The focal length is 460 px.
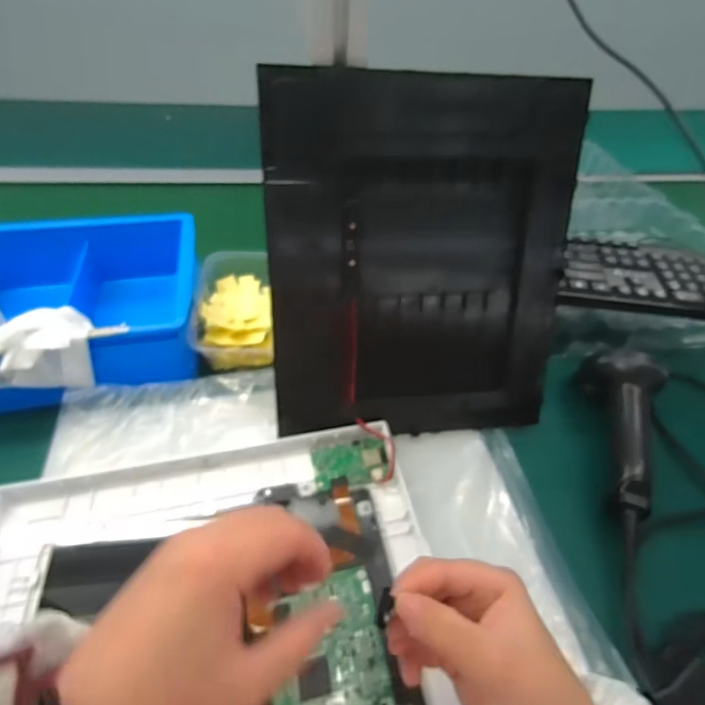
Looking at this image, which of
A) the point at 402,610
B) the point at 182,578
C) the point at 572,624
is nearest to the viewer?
the point at 182,578

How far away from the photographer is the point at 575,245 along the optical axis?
515 mm

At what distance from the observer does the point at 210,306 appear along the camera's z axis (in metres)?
0.491

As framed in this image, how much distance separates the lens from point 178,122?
1372mm

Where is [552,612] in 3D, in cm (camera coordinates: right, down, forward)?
(14.1, 18.0, 33.1)

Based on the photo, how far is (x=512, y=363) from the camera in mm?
408

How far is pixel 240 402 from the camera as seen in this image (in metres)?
0.423

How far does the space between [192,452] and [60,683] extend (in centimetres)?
24.2

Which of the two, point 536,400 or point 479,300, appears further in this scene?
point 536,400

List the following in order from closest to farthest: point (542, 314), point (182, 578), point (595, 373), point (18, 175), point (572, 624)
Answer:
point (182, 578) → point (572, 624) → point (542, 314) → point (595, 373) → point (18, 175)

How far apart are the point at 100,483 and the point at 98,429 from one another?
49 mm

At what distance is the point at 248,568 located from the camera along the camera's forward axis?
18.0 centimetres

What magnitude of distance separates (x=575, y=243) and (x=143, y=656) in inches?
21.17

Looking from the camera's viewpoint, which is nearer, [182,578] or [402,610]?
[182,578]

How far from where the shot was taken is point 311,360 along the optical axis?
37.9 centimetres

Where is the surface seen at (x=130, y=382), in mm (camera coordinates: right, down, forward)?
(-207, 26, 437)

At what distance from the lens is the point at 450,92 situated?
0.313 metres

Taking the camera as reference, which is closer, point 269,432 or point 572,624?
point 572,624

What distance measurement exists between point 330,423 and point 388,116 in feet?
0.806

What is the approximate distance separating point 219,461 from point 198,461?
0.053 ft

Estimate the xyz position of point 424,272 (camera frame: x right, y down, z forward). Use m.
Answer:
(0.059, -0.066, 0.365)

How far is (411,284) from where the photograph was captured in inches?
14.42

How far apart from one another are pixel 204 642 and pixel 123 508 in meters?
0.233
